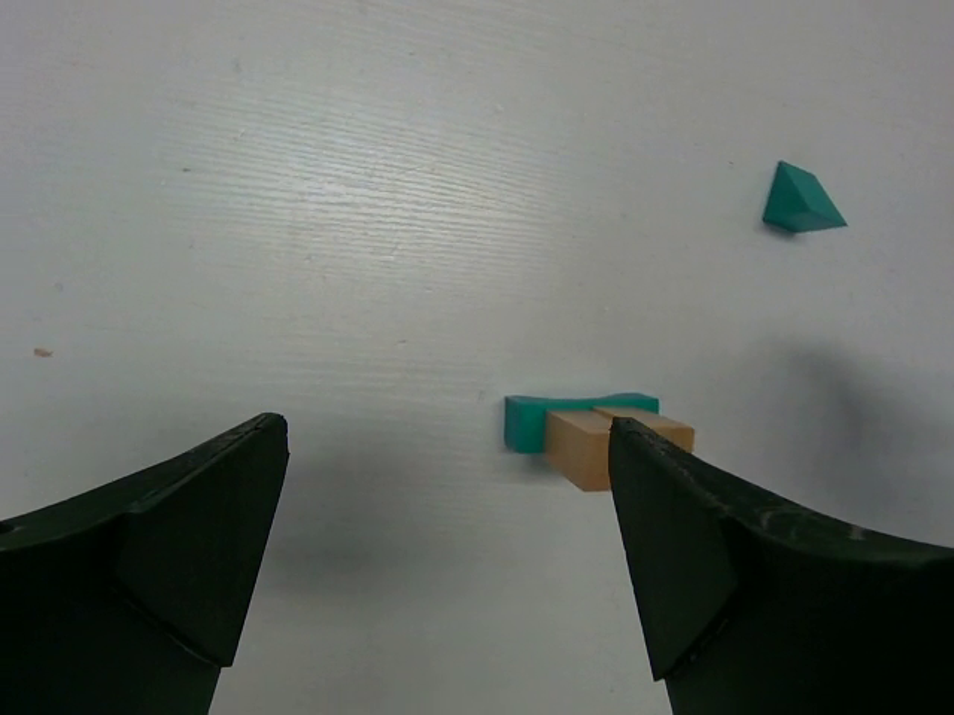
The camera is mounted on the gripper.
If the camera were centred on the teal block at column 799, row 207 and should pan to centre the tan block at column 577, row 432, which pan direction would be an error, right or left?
Right.
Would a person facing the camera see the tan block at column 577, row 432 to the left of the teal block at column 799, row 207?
No.
